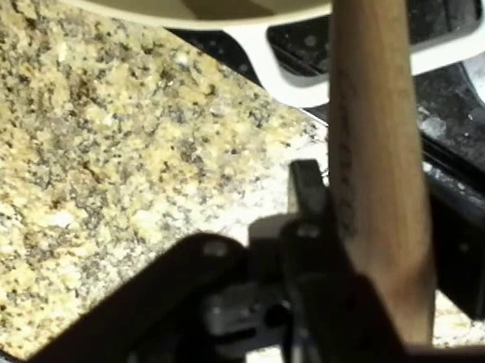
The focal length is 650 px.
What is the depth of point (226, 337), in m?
0.118
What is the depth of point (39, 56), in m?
0.418
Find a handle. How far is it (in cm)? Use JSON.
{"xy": [299, 91], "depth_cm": 20.8}
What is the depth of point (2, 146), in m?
0.462
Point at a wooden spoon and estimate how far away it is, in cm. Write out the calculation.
Position in the image: (377, 180)
Endpoints: (330, 88), (412, 82)
Size in the image = √((412 − 330)² + (88 − 82)²) = 82 px
Physical size ≈ 1.9 cm
Distance = focal length × physical size ÷ size in the image = 650 × 1.9 ÷ 82 = 15.1 cm
